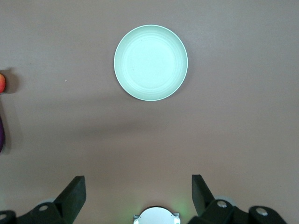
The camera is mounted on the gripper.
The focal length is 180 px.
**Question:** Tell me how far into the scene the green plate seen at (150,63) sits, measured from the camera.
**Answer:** That's 0.564 meters.

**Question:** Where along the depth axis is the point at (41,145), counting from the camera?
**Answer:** That's 0.650 meters.

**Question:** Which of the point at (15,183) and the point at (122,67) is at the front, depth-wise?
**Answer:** The point at (122,67), by the look of it.

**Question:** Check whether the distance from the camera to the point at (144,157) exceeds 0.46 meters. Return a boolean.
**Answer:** True

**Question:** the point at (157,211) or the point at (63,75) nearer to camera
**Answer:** I'd say the point at (63,75).

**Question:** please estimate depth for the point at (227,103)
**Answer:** 0.589 meters, roughly.

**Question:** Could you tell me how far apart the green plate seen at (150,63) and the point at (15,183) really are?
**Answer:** Somewhere around 0.688 meters.

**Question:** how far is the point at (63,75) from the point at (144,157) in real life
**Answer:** The distance is about 0.387 meters.

